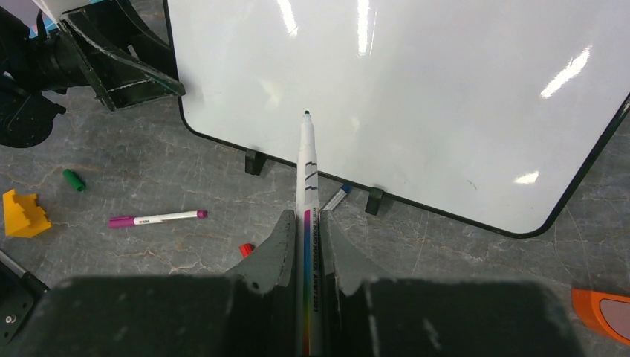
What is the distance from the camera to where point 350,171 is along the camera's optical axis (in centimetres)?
34.6

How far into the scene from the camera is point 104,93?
34.5 cm

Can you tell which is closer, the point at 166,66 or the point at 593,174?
the point at 593,174

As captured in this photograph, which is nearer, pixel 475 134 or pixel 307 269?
pixel 307 269

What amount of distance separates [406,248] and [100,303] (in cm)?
33.7

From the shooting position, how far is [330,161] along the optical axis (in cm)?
35.0

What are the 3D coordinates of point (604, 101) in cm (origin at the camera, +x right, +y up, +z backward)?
(21.0, 5.7, -23.0)

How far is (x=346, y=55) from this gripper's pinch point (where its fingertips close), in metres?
0.18

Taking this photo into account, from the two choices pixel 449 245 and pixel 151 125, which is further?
pixel 151 125

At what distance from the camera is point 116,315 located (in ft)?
0.10

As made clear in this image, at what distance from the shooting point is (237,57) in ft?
1.05

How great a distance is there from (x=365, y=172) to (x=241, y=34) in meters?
0.18

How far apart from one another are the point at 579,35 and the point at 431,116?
0.11m

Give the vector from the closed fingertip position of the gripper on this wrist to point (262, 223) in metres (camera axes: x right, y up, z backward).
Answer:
(-0.060, -0.035, -0.235)

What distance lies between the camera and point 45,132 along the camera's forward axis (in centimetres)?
38.8

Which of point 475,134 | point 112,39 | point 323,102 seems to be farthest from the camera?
point 112,39

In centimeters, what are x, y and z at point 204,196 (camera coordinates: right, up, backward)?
(-14.0, -2.2, -41.2)

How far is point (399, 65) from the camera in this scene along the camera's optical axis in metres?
0.27

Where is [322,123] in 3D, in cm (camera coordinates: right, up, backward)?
(0.9, 5.8, -32.7)

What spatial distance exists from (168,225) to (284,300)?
1.275ft

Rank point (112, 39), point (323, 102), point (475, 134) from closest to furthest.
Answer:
point (475, 134)
point (323, 102)
point (112, 39)

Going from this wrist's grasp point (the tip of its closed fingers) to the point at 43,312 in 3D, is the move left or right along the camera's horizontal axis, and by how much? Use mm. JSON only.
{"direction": "left", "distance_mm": 26}

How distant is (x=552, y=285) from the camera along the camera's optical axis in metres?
0.30

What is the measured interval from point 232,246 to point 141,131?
0.23 meters

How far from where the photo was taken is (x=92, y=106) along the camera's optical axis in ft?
1.64

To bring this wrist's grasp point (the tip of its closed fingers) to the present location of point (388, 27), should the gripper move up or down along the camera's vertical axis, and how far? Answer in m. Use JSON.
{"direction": "up", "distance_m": 0.139}

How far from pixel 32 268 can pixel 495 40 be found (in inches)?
24.08
